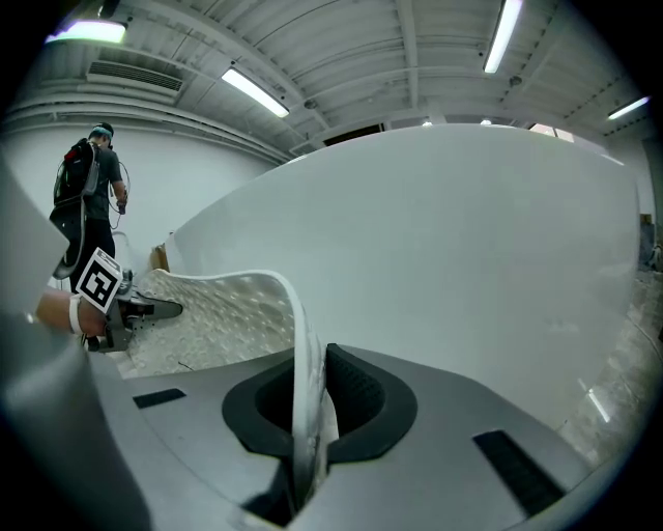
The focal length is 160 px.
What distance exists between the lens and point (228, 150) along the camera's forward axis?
219.8 cm

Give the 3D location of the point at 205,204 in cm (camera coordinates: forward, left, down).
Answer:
(199.8, 194.9, -99.3)

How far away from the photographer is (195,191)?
71.75 inches

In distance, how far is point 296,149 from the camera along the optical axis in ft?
9.56

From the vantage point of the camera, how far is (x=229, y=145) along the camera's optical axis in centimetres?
207.2

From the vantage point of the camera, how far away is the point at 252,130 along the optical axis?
7.365 ft

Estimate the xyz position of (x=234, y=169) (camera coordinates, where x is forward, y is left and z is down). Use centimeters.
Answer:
(238.2, 176.4, -183.2)

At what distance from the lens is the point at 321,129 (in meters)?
2.57

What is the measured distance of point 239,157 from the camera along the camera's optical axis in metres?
2.42

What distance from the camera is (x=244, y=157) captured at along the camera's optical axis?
8.288 feet

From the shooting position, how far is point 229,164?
2.27m

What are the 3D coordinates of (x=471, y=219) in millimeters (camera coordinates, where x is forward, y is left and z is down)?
(267, -314, -107)

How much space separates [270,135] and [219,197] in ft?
5.57
